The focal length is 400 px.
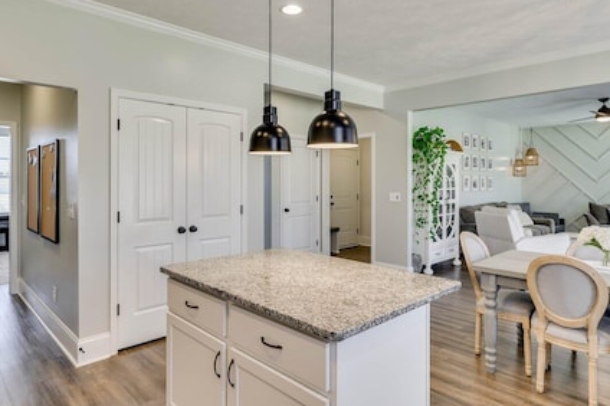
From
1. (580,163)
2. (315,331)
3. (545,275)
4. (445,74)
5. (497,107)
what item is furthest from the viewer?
(580,163)

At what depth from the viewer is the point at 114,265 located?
3.18m

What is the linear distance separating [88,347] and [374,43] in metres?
3.69

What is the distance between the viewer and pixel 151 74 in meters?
3.32

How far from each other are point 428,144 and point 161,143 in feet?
13.2

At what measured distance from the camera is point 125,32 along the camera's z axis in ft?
10.3

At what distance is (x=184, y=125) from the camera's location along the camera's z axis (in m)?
3.55

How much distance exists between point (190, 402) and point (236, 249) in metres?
2.03

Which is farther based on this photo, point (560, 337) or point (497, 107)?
point (497, 107)

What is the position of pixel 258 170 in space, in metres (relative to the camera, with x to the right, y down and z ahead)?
(-0.51, -0.35, 4.19)

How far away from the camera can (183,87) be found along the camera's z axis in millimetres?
3526

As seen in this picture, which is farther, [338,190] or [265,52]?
[338,190]

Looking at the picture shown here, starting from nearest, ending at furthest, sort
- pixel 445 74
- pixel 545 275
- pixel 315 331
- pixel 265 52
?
pixel 315 331 → pixel 545 275 → pixel 265 52 → pixel 445 74

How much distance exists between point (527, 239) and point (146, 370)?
15.6ft

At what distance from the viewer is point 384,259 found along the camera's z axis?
239 inches

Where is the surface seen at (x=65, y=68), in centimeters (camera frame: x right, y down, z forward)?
(-179, -101, 285)

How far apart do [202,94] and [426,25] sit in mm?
2107

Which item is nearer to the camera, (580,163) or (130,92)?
(130,92)

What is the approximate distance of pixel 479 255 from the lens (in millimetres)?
3399

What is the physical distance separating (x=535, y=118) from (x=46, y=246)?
902 centimetres

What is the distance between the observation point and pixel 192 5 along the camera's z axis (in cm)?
295

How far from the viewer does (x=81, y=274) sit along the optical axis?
3040mm

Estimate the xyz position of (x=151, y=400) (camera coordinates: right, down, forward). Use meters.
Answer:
(-1.00, 1.27, 2.59)
